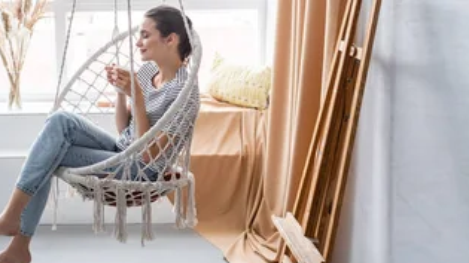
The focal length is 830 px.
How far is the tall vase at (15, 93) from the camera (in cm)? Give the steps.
Edge pixels: (13, 73), (15, 109)
Actual span ~ 18.7 cm
Span in pixels = sqrt((15 - 13)**2 + (109 - 73)**2) = 36 px
Depth = focal length * actual span / span in pixels = 830 * 18.7 / 36 = 431.1 cm
